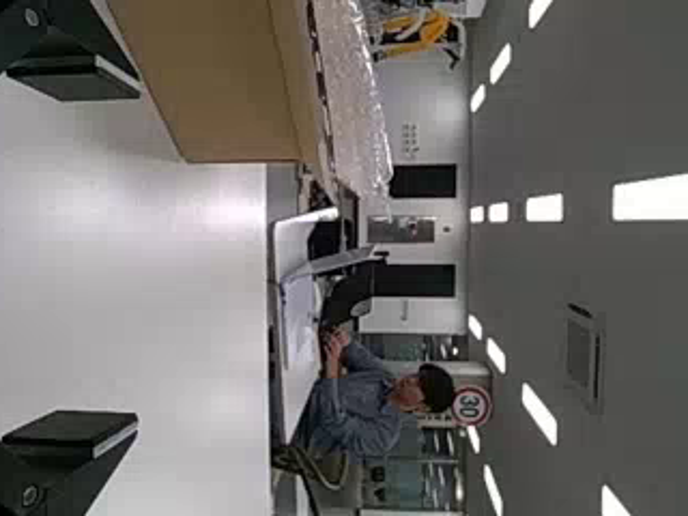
| distance from camera to the spot at pixel (631,134) | 3.27 m. |
| distance between the spot at pixel (631,134) and the spot at pixel (650,125) | 0.25 m. |
| depth excess of the spot at pixel (396,99) over the spot at pixel (287,323) | 8.21 m. |
| how much farther the spot at pixel (603,106) is than the spot at pixel (287,390) | 2.40 m. |
| range offset the spot at pixel (594,403) behind the spot at pixel (650,125) | 0.88 m. |
